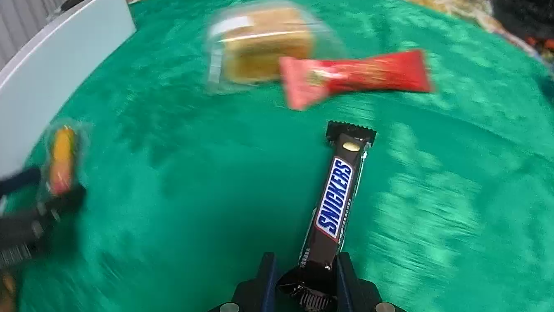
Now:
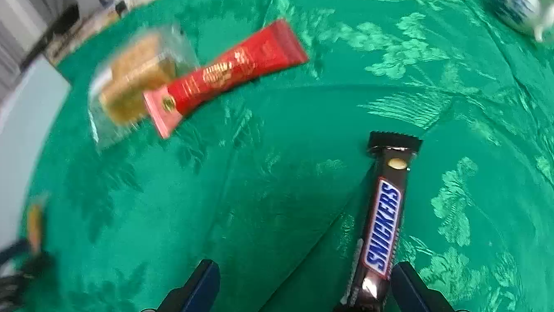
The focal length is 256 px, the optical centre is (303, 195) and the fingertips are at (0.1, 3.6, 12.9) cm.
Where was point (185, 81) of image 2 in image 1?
[336, 64]
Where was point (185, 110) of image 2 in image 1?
[328, 91]
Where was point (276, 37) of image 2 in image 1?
[419, 62]
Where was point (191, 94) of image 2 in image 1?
[339, 79]
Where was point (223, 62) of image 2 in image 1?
[375, 64]
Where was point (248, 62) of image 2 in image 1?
[398, 73]
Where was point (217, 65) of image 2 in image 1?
[369, 64]
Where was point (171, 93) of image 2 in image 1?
[319, 69]
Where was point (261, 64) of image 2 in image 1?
[405, 80]
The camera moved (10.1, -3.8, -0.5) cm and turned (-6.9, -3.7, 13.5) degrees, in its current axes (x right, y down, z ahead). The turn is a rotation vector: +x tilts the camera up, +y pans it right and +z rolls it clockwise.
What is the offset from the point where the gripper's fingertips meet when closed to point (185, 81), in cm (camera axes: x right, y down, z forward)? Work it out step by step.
Same point in image 1: (336, 64)
Lens distortion: too large to triangulate
Depth ≈ 16.8 cm
Right of the camera ≈ -9.1 cm
Down from the camera ≈ -8.8 cm
From the fingertips = (right, down, depth) - fingertips = (-9.1, -8.8, 16.8) - (0.1, 3.6, 12.9) = (-9.2, -12.4, 3.9) cm
Would closing now pinch that exact spot? no
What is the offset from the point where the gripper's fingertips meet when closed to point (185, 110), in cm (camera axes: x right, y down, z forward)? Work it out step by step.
Same point in image 1: (328, 91)
Lens distortion: too large to triangulate
Depth ≈ 17.6 cm
Right of the camera ≈ -9.1 cm
Down from the camera ≈ -6.6 cm
From the fingertips = (right, down, depth) - fingertips = (-9.1, -6.6, 17.6) - (0.1, 3.6, 12.9) = (-9.2, -10.2, 4.7) cm
Would closing now pinch that exact spot? no
